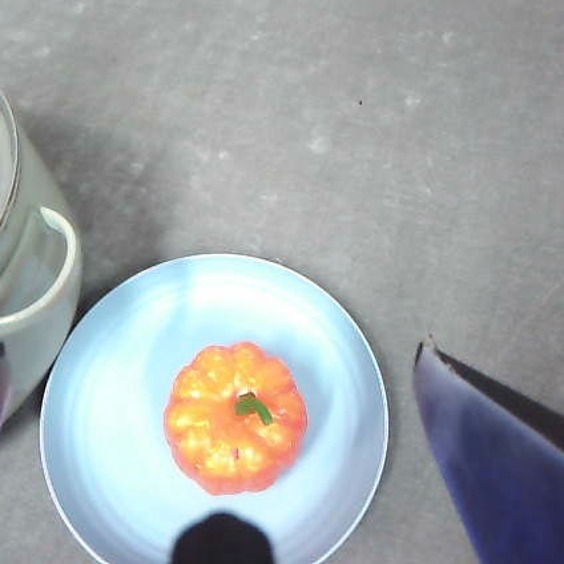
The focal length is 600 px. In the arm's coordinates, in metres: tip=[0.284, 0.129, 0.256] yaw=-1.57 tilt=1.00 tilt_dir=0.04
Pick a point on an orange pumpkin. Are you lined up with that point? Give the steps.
Orange pumpkin: pixel (236, 418)
Spot straight below the gripper: (234, 549)
Error right in the image ≈ 0.002 m
Error up in the image ≈ 0.051 m
Image right, in the arm's axes = (cos(yaw), sin(yaw)) = (cos(-1.57), sin(-1.57)) = (0.001, -1.000)
Image up, in the arm's axes = (-sin(yaw), cos(yaw)) = (1.000, 0.001)
Move = error right * image right + error up * image up = 0.002 * (0.001, -1.000) + 0.051 * (1.000, 0.001) = (0.051, -0.002) m
Target = tip + move = (0.284, 0.129) + (0.051, -0.002) = (0.335, 0.127) m
Length of the move = sqrt(0.051^2 + (-0.002)^2) = 0.051 m
Lined up (within 0.02 m)? 0.051 >= 0.02, so no
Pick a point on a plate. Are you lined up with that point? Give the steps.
Plate: pixel (124, 498)
Spot straight below the gripper: (234, 549)
Error right in the image ≈ -0.063 m
Error up in the image ≈ 0.027 m
Image right, in the arm's axes = (cos(yaw), sin(yaw)) = (cos(-1.57), sin(-1.57)) = (0.001, -1.000)
Image up, in the arm's axes = (-sin(yaw), cos(yaw)) = (1.000, 0.001)
Move = error right * image right + error up * image up = -0.063 * (0.001, -1.000) + 0.027 * (1.000, 0.001) = (0.027, 0.063) m
Target = tip + move = (0.284, 0.129) + (0.027, 0.063) = (0.311, 0.192) m
Length of the move = sqrt(0.027^2 + 0.063^2) = 0.069 m
Lined up (within 0.02 m)? 0.069 >= 0.02, so no
